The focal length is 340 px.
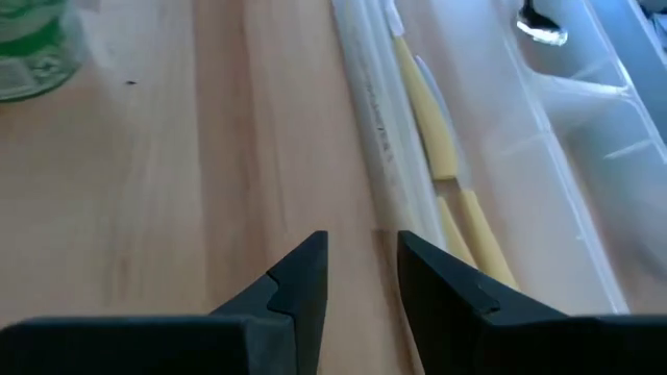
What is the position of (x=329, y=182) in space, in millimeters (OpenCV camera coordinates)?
(-2, -3, 188)

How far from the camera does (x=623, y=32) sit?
13.20 inches

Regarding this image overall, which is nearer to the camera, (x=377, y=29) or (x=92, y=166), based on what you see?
(x=92, y=166)

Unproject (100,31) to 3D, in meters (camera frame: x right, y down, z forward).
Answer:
(-0.117, -0.078, 0.167)

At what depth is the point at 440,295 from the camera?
0.073 m

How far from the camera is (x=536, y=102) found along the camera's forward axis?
0.193 meters

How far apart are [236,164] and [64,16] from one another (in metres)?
0.087

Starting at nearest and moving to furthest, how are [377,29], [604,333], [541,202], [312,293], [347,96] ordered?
[604,333]
[312,293]
[377,29]
[541,202]
[347,96]

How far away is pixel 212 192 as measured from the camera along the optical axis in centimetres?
16.1

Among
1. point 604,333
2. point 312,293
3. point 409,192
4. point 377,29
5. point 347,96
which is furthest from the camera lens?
point 347,96

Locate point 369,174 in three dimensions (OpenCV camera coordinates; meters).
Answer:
(0.021, -0.008, 0.201)

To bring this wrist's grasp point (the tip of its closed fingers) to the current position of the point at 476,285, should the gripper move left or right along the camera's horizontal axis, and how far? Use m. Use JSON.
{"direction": "right", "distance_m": 0.019}

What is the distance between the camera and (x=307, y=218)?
17.6 centimetres

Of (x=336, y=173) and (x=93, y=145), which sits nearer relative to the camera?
(x=93, y=145)

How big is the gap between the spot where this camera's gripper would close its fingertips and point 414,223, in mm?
40

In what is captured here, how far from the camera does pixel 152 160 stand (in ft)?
0.510

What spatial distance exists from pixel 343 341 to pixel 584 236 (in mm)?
132

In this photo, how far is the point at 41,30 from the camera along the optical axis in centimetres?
11.8

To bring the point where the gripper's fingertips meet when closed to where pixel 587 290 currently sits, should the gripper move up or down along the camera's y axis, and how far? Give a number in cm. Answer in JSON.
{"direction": "down", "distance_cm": 3.3}

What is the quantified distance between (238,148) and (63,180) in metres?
0.074

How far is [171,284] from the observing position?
0.141 m

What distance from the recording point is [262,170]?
17.5cm

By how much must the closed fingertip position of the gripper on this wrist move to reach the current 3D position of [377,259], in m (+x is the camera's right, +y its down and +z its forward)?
(0.013, 0.020, 0.073)

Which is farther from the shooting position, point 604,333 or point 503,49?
point 503,49

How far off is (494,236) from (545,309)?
162 mm

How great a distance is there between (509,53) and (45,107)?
0.804 feet

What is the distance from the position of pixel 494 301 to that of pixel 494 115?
0.184 meters
